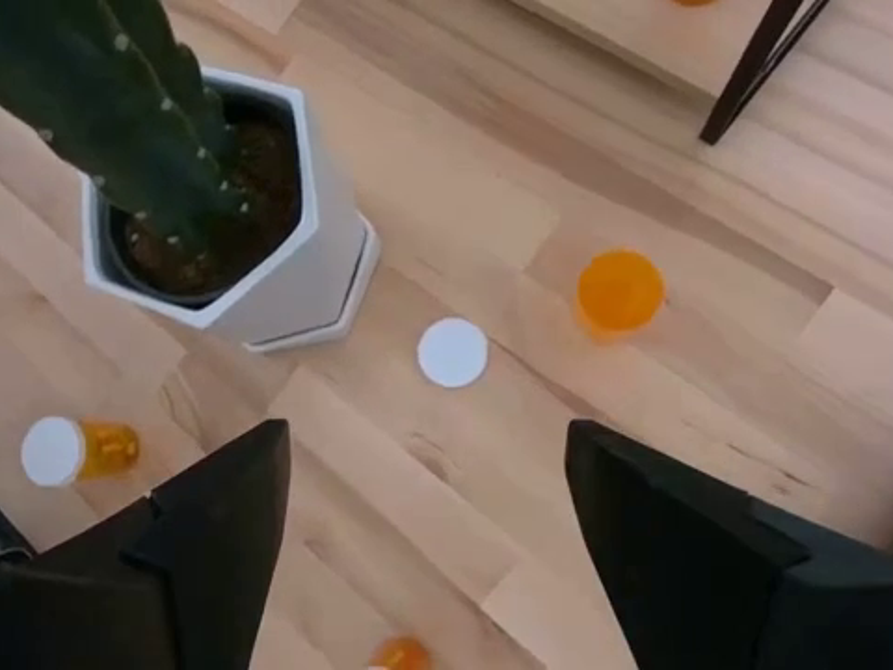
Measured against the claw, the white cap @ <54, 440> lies left.
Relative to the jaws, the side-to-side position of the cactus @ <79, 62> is 96 millimeters left.
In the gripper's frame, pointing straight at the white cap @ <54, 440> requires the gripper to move down.
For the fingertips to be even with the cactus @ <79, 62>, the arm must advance 89 millimeters.
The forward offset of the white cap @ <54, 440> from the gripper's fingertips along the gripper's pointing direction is 244 millimeters.
